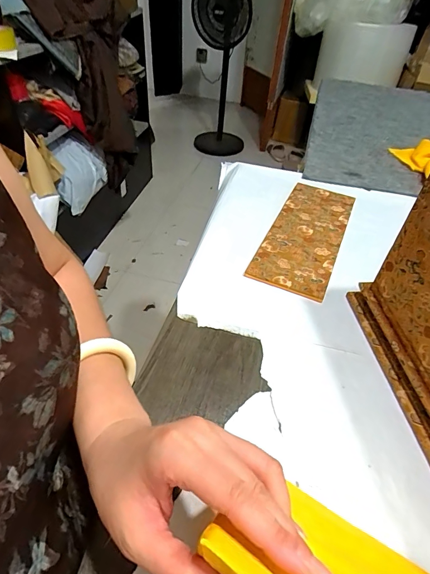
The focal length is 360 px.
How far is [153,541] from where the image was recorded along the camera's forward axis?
0.606ft

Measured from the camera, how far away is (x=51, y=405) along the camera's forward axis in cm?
22.4

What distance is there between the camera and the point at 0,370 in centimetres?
19.4

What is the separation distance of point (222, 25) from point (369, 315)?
2.304 m

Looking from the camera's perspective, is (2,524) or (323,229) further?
(323,229)

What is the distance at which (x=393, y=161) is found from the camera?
0.757 metres

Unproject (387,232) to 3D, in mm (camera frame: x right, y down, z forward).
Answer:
(291, -92, 611)

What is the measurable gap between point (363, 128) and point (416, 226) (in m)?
0.609

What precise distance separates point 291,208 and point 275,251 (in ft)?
0.412

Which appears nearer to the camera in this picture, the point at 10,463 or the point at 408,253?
the point at 10,463

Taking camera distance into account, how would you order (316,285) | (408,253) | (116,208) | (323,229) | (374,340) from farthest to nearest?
(116,208), (323,229), (316,285), (374,340), (408,253)

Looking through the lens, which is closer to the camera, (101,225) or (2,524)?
(2,524)

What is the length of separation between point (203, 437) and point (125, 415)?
0.266 feet

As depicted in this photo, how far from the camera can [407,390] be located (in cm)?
36.7

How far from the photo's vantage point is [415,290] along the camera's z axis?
36.2 centimetres

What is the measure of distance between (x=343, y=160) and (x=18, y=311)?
71.2 cm

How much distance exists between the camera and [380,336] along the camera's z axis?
41.4 centimetres

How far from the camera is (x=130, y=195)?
176.7 centimetres

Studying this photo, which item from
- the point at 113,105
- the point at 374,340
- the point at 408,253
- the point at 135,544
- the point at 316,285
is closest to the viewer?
the point at 135,544

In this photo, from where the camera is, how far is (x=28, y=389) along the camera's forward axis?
0.683ft

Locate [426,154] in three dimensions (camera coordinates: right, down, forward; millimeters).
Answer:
(443, -279, 763)

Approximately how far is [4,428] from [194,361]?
214mm

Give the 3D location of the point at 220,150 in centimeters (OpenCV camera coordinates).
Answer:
(3.7, -98.4, 261.7)
